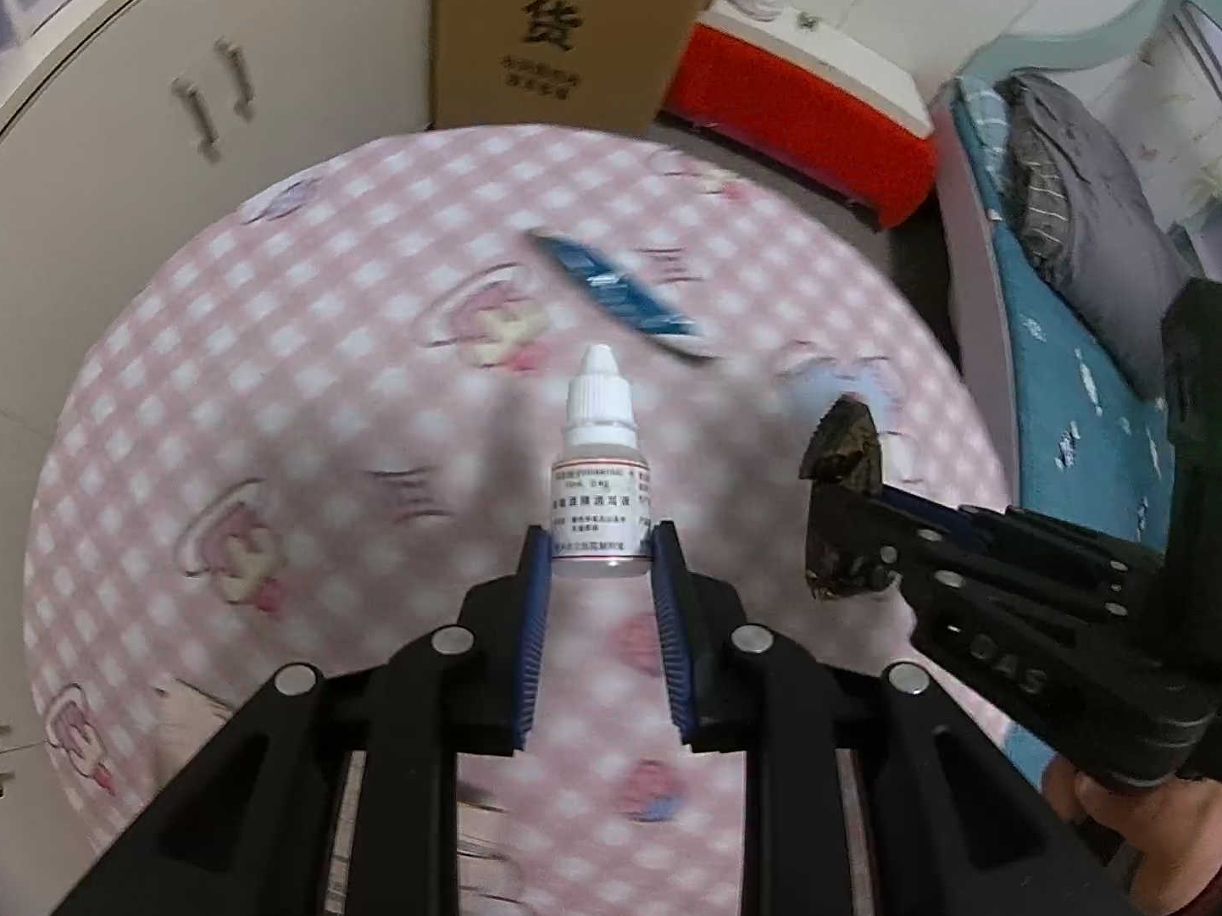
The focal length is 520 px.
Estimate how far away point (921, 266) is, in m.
1.328
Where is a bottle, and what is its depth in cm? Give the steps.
Pixel: (599, 476)
Edges: (556, 460), (645, 460)
Apparent span = 645 - 556 = 89 px
Physical span ≈ 2.1 cm
Depth = focal length × physical span / apparent span = 520 × 2.1 / 89 = 12.3 cm
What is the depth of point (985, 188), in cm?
91.7
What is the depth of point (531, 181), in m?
0.244
